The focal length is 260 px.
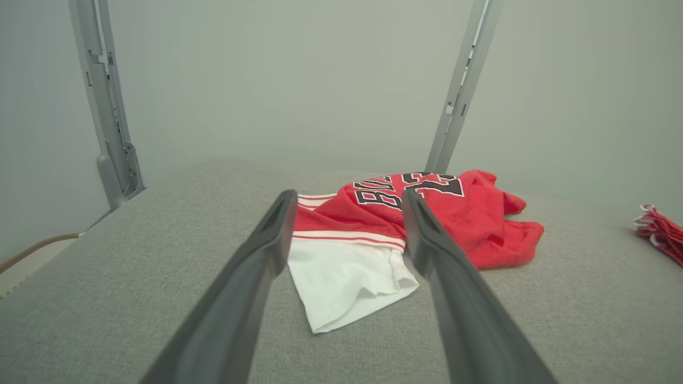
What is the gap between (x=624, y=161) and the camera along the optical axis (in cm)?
84.0

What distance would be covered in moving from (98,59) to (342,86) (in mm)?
659

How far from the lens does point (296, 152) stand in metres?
0.843

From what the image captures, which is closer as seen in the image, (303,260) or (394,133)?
(303,260)

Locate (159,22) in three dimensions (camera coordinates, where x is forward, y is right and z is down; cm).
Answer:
(67.5, -48.4, -43.3)

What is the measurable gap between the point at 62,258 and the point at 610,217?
898 millimetres

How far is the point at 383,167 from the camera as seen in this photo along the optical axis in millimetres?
851

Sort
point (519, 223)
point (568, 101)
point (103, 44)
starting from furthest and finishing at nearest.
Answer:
point (568, 101)
point (103, 44)
point (519, 223)

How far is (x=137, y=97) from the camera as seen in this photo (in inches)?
30.08

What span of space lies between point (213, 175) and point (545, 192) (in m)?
1.040

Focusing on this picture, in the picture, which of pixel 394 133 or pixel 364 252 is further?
pixel 394 133

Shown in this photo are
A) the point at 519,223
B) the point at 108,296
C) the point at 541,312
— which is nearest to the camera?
the point at 108,296

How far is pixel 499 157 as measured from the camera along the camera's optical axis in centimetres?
84.8

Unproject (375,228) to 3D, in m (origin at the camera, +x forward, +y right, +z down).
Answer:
(0.323, 0.043, 0.055)

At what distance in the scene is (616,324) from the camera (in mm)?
266

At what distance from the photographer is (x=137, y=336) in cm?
20.2

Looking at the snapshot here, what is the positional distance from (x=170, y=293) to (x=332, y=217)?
0.184m

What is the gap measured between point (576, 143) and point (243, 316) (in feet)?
3.635

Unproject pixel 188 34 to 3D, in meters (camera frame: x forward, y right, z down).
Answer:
(0.691, -0.414, -0.405)

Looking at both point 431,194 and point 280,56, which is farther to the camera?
point 280,56

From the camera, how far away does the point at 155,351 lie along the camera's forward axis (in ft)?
0.641

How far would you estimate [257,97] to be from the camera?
0.769 metres

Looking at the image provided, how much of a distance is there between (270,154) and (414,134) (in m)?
0.462
